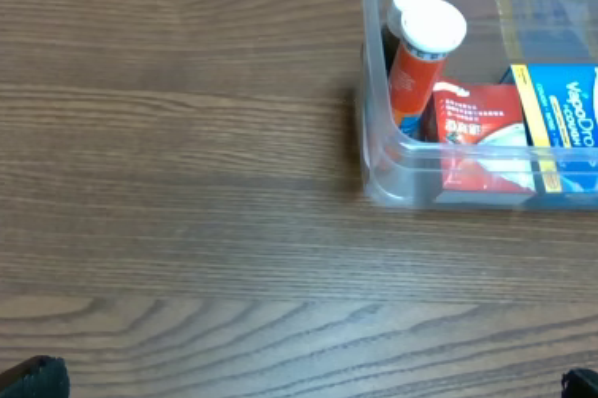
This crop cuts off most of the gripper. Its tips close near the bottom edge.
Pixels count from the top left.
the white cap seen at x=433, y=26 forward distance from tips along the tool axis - 0.209 metres.
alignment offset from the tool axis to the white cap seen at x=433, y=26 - Right: 0.063 metres and up: 0.038 metres.
